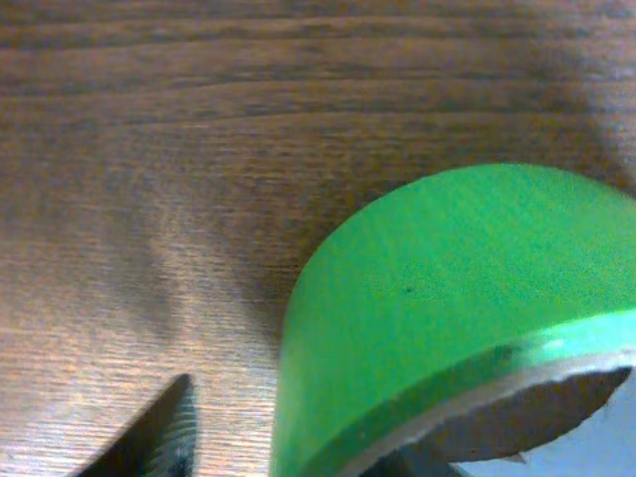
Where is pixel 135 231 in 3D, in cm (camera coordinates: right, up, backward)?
(-4.0, 0.2, -9.2)

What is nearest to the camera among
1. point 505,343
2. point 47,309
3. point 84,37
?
point 505,343

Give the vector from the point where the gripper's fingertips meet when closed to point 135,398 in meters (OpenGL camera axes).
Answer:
(-0.039, -0.008, -0.016)

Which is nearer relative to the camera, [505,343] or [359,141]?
[505,343]

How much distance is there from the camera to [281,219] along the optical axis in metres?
0.09

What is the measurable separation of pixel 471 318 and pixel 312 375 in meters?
0.02

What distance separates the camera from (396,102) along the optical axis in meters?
0.08

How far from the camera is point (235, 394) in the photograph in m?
0.11

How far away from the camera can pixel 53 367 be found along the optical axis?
0.11 m

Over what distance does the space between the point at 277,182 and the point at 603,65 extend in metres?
0.06

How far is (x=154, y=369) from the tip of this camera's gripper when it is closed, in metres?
0.03

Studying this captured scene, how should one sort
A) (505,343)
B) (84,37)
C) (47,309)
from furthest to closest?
(47,309) > (84,37) > (505,343)

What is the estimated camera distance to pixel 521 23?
0.08 m

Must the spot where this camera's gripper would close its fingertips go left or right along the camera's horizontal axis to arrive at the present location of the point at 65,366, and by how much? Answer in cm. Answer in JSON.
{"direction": "left", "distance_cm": 5.6}

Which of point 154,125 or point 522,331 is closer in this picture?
point 522,331

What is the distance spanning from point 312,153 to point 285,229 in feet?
0.06

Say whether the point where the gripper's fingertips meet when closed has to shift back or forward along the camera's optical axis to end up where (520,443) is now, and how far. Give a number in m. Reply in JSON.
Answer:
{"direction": "forward", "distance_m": 0.024}

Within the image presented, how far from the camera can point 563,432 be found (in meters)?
0.12

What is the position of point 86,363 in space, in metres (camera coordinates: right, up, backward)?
(-0.060, -0.033, -0.106)

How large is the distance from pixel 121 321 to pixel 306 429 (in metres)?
0.07

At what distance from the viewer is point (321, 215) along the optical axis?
0.09m

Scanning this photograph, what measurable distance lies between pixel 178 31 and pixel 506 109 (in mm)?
63

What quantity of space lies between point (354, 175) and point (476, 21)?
0.111 ft

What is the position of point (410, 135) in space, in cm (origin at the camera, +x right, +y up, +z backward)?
(1.7, 2.0, -8.5)

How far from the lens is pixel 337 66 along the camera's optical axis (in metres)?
0.08

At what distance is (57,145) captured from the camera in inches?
3.30
